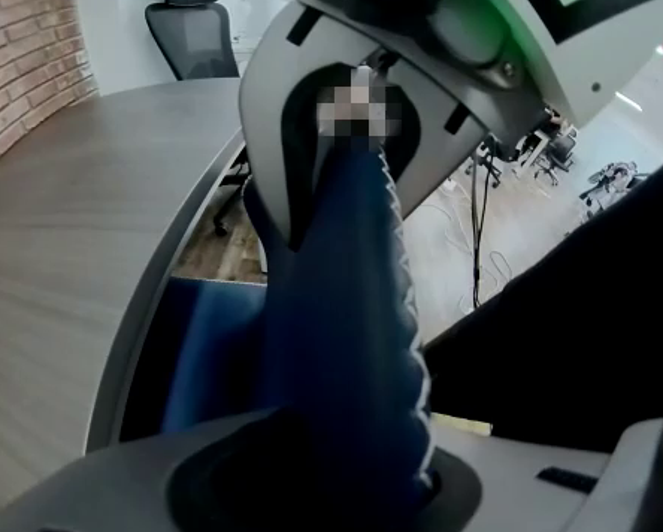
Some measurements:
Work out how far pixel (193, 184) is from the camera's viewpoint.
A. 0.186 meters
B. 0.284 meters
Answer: A
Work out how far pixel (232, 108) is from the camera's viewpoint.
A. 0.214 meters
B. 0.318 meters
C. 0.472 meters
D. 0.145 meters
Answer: B
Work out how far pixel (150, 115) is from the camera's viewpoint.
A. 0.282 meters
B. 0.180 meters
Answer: A
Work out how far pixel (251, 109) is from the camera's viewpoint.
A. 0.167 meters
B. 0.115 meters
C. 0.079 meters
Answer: C
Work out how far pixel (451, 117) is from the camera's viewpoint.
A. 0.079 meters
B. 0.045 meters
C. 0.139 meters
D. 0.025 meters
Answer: A
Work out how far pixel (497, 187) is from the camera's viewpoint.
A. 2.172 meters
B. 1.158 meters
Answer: A
